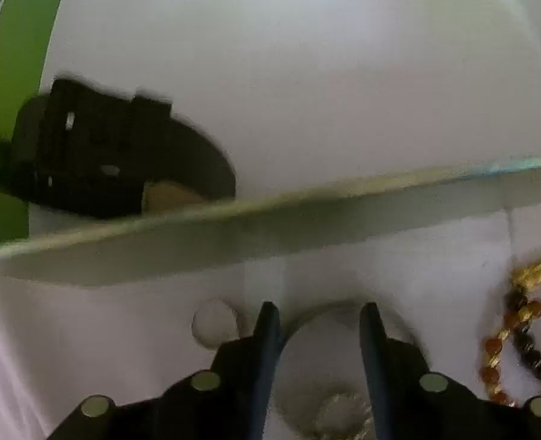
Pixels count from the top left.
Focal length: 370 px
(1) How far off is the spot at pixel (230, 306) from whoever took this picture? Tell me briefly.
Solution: Looks like 13 centimetres.
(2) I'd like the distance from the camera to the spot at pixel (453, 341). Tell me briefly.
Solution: About 13 centimetres.
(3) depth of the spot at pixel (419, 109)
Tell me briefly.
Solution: Maybe 15 centimetres.
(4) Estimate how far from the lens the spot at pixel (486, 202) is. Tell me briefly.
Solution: Close to 10 centimetres.
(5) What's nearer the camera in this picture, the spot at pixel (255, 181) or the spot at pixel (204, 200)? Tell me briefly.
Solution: The spot at pixel (204, 200), it seems.
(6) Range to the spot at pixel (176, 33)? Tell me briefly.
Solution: The spot at pixel (176, 33) sits about 16 centimetres away.
